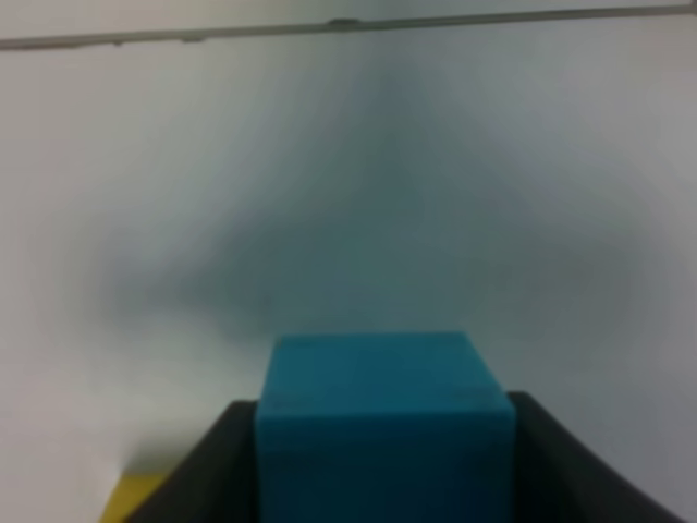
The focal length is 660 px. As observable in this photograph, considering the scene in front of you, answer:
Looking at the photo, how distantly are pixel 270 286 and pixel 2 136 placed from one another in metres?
0.074

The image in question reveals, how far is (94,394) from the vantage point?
0.175 metres

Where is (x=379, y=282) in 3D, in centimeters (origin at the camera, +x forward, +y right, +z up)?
(17.7, 0.8, -0.5)

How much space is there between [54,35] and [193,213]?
5.2 centimetres

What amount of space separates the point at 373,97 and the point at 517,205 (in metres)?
0.048

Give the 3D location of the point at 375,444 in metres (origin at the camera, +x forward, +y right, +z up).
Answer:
(0.107, 0.004, -0.029)

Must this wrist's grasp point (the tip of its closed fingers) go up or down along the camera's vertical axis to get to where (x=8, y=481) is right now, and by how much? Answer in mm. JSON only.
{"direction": "down", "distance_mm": 28}

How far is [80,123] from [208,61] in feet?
0.114

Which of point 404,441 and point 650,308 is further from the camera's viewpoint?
point 650,308

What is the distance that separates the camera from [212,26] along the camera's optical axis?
16.2 cm

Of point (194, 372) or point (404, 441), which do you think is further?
point (194, 372)

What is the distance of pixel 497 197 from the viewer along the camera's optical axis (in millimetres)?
175

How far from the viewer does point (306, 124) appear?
0.551 ft

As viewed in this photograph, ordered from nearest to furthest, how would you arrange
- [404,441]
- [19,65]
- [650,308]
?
[404,441] < [19,65] < [650,308]

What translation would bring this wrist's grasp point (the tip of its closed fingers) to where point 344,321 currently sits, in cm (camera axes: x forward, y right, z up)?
(5.7, -0.4, 1.4)

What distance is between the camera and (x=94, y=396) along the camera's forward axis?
6.90 inches

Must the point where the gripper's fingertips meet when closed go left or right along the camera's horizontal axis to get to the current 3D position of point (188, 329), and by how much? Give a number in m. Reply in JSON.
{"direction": "left", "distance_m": 0.045}

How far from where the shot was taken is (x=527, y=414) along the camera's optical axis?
118 millimetres

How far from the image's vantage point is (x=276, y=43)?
0.164 meters

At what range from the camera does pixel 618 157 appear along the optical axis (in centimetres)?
17.6

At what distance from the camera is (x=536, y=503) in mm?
108

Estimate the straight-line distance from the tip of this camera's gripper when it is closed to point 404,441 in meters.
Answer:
0.014

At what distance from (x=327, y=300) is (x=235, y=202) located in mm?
35

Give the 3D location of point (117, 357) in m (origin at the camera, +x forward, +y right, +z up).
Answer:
(0.174, -0.061, -0.025)

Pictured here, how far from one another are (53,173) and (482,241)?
110 millimetres

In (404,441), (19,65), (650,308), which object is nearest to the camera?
(404,441)
